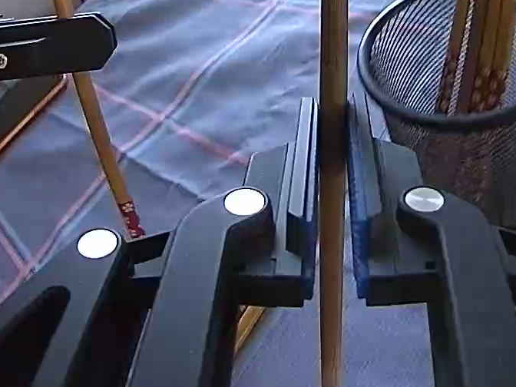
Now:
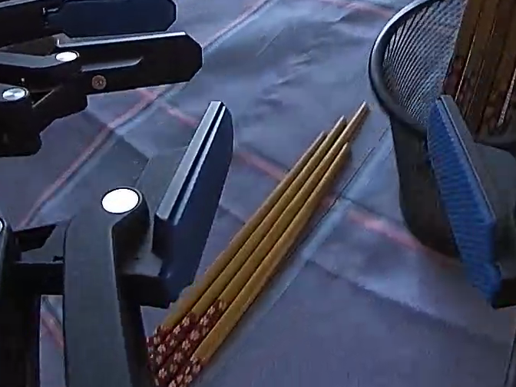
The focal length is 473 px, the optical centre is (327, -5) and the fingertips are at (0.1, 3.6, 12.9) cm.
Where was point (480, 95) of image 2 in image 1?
[466, 83]
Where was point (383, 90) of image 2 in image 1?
[372, 83]
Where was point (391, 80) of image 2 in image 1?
[383, 77]
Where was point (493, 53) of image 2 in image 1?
[474, 43]
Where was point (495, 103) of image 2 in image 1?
[481, 89]
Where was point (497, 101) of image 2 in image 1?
[482, 87]
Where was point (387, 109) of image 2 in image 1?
[377, 100]
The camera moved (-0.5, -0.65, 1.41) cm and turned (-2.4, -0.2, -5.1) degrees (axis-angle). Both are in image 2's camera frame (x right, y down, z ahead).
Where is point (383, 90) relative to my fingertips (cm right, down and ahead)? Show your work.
Match in image 1: (372, 83)
Lens distortion: small
Without the rotation = (372, 83) rotated by (2.4, 0.2, 5.1) degrees = (366, 66)
Disparity in y = 66 - 90 = -24 px
Pixels from centre = 66 - (-5) = 71 px
Depth = (focal length × move down - pixels from centre × move ahead) / disparity = (473 × (-0.65) - 71 × 1.41) / (-24) = (-307.45 - 100.11) / (-24) = -407.56 / (-24) = 17.0 cm
Right of the camera = (x - centre x) × depth / focal length = (383 - 327) × 17.0 / 473 = 2.0 cm
Down from the camera = (y - centre y) × depth / focal length = (90 - (-5)) × 17.0 / 473 = 3.4 cm
From the fingertips = (right, down, depth) - fingertips = (2.0, 3.4, 17.0) - (0.1, 3.6, 12.9) = (1.9, -0.2, 4.1) cm
Would the fingertips close on that exact spot? no
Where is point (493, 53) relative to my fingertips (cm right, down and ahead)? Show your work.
Match in image 1: (474, 43)
Lens distortion: too large to triangulate
Depth by eye ≈ 18.9 cm
Right of the camera ≈ 7.0 cm
Down from the camera ≈ 2.4 cm
From the fingertips = (right, down, depth) - fingertips = (7.0, 2.4, 18.9) - (0.1, 3.6, 12.9) = (6.9, -1.2, 6.0) cm
Would the fingertips close on that exact spot? no
